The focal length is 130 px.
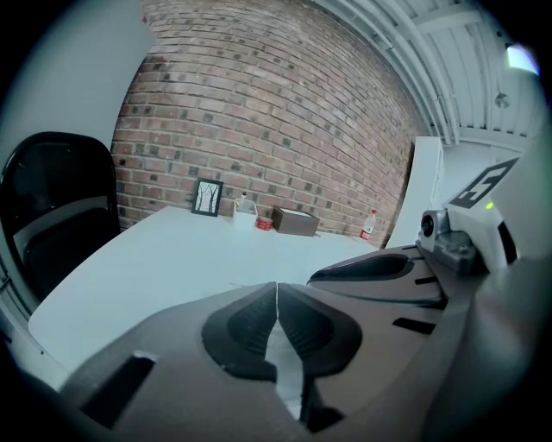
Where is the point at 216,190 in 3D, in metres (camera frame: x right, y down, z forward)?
(-0.249, -0.121, 0.517)

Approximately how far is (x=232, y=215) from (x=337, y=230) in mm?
685

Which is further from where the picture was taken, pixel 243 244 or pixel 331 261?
pixel 331 261

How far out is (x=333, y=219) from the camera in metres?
0.796

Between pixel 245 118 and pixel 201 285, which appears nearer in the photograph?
pixel 201 285

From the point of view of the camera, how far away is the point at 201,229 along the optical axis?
39.1 centimetres

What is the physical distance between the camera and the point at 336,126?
1.962ft

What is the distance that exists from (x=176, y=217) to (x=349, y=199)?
0.941m

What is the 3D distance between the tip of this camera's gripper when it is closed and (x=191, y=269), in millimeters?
216

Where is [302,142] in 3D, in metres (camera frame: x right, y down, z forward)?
(0.130, -0.372, 0.577)

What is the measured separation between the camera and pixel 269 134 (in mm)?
522

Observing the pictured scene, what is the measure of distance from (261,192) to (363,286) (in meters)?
0.568

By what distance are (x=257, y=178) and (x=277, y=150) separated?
0.518 ft

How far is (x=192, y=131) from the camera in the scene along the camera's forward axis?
0.421m

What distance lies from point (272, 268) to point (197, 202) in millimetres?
411

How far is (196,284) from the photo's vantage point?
0.197 m

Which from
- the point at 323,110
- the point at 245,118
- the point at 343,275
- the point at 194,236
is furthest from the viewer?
the point at 323,110

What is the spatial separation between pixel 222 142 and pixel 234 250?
444mm

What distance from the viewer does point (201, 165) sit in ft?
1.572

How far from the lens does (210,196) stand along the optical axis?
50.8cm

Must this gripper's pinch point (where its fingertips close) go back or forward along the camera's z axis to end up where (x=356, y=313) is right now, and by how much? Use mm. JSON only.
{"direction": "back", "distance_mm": 62}

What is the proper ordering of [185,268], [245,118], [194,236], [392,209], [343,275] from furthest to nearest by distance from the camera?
[392,209] → [245,118] → [194,236] → [185,268] → [343,275]

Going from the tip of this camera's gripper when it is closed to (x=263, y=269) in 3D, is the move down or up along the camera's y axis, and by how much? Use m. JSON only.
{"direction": "down", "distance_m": 0.068}

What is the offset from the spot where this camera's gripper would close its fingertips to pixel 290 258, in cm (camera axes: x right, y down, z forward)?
(3.5, 6.6, 26.8)

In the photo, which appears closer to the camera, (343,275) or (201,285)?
(343,275)

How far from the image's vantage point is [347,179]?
73.3 cm

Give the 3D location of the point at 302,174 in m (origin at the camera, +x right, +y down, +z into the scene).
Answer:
(0.134, -0.224, 0.634)
